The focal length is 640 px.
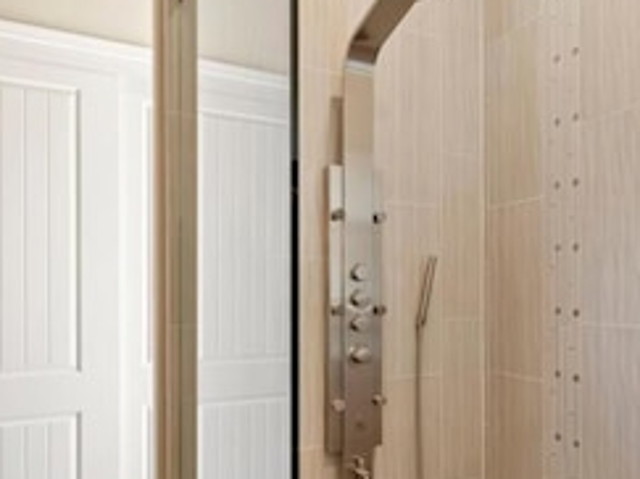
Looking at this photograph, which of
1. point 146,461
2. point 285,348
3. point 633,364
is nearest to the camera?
point 285,348

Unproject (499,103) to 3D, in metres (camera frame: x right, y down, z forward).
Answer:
(0.59, -0.43, 1.98)

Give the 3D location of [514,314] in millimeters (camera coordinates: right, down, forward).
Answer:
(617, 235, 1878)

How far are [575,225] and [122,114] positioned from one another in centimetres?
208

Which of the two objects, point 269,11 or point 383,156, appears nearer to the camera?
point 269,11

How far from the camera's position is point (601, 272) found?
1.56 m

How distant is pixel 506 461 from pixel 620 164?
0.97m

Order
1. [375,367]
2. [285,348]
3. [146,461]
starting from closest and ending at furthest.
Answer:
[285,348]
[375,367]
[146,461]

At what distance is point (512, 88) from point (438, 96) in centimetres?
23

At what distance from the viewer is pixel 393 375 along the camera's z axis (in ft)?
6.18

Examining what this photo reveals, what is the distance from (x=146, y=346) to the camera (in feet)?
9.62

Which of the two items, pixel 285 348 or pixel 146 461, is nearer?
pixel 285 348

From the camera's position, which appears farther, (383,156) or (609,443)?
(383,156)

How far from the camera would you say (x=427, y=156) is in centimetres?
197

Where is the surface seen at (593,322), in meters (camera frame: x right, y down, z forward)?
(0.74, 0.22, 1.58)

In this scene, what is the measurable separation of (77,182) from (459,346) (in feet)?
5.88

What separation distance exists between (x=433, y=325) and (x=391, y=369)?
195 millimetres

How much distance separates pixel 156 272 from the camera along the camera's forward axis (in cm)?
181

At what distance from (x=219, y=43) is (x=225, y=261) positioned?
1.45ft

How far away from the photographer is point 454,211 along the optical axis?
1991 millimetres

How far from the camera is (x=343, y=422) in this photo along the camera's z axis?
5.83 feet

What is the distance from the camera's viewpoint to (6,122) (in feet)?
9.17

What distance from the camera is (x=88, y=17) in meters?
2.93
